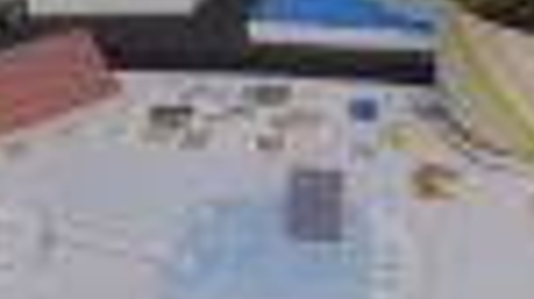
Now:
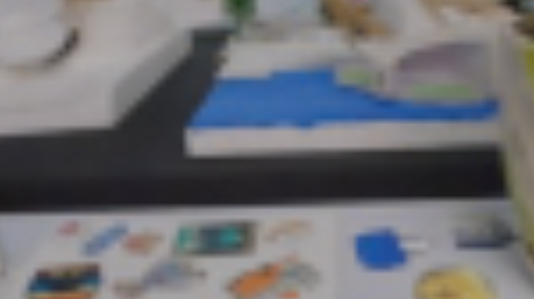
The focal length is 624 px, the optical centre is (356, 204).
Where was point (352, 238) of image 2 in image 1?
[348, 101]
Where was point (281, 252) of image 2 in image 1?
[304, 105]
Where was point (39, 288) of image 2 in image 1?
[154, 115]
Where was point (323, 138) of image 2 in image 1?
[344, 38]
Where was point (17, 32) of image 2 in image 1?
out of view
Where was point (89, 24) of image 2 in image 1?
out of view
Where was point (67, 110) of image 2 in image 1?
out of view
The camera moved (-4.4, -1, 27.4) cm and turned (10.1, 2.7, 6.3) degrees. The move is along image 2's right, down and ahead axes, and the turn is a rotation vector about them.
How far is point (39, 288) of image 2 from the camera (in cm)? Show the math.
Match in image 1: (154, 115)
Lens distortion: too large to triangulate
Depth ≈ 37.4 cm
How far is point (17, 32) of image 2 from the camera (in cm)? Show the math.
Match in image 1: out of view, so can't triangulate
Depth ≈ 76.9 cm
